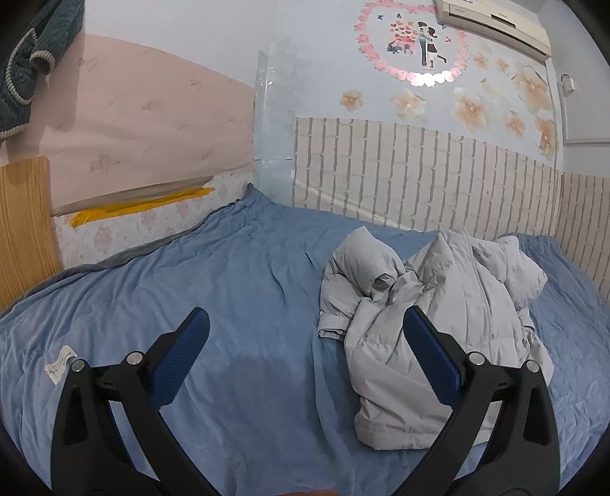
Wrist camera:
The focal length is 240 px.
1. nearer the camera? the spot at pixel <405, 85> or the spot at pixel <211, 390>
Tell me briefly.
The spot at pixel <211, 390> is the nearer one.
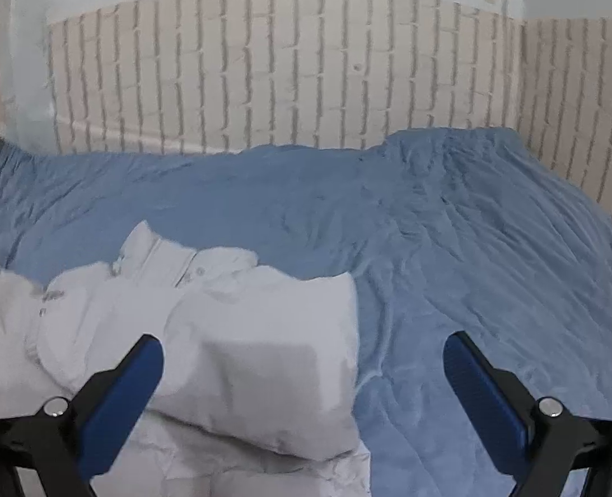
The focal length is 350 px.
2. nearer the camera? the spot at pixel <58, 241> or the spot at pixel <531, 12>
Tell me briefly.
The spot at pixel <58, 241> is the nearer one.
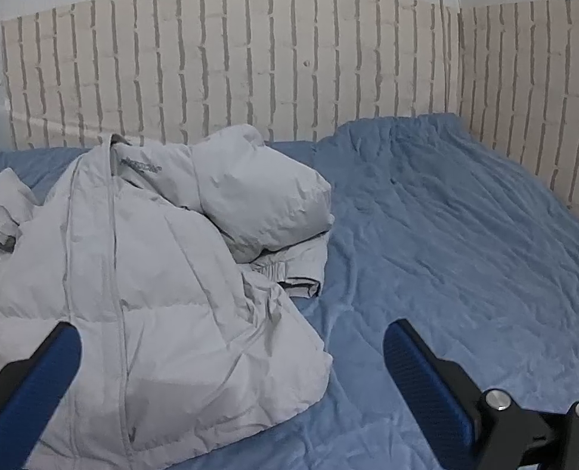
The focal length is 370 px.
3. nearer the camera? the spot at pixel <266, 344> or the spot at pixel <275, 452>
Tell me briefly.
The spot at pixel <275, 452> is the nearer one.
